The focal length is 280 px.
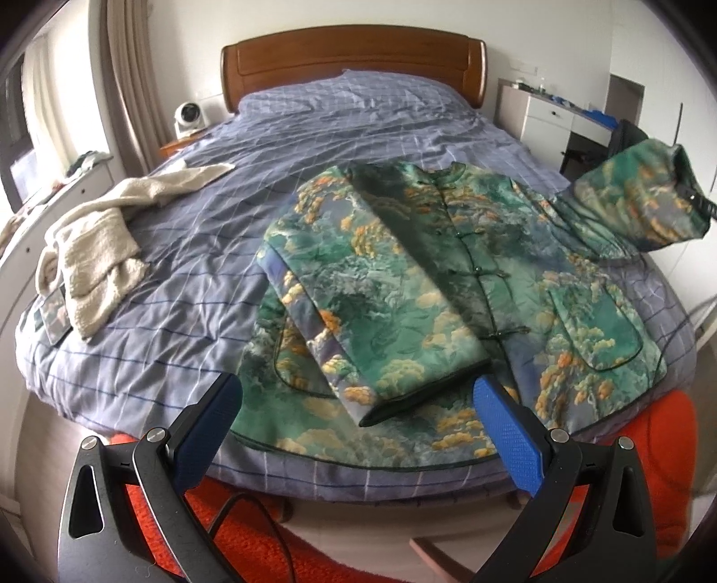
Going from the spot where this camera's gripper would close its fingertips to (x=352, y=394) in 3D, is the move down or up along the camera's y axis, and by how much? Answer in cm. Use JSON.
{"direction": "down", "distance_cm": 4.3}

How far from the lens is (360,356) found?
23.5 cm

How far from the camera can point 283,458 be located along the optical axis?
0.217 m

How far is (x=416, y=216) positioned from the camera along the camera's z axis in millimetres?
435

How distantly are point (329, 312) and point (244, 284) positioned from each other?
0.156 meters

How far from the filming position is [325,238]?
0.350 metres

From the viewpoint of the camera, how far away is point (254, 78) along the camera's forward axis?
4.373 ft

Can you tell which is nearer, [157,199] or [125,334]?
[125,334]

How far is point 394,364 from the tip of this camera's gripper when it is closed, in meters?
0.104

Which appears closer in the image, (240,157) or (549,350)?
(549,350)

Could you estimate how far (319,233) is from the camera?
0.355 meters

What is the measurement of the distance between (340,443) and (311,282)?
16.1 cm

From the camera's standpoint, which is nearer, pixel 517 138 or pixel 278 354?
pixel 278 354

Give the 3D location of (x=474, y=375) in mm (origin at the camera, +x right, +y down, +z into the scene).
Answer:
(111, 74, 237)

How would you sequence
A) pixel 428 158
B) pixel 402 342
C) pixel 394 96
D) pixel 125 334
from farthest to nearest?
1. pixel 394 96
2. pixel 428 158
3. pixel 125 334
4. pixel 402 342

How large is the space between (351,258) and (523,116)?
5.865 feet

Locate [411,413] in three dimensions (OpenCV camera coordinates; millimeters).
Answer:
(47, 101, 222)

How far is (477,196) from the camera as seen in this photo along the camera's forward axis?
1.588 ft

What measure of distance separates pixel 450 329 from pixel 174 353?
31.5 centimetres

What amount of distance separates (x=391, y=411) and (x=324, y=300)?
123 mm

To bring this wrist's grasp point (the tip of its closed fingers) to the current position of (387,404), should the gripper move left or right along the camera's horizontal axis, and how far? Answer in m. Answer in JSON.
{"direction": "right", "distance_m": 0.025}

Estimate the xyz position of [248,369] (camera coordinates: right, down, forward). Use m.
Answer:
(-0.100, 0.067, 0.239)

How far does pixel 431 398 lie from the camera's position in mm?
227

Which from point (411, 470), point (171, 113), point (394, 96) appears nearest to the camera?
point (411, 470)

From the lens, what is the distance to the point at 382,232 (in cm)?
35.0

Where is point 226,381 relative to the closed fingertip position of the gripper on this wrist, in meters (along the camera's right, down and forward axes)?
(-0.050, -0.002, -0.035)

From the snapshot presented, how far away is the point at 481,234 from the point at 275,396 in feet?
1.191
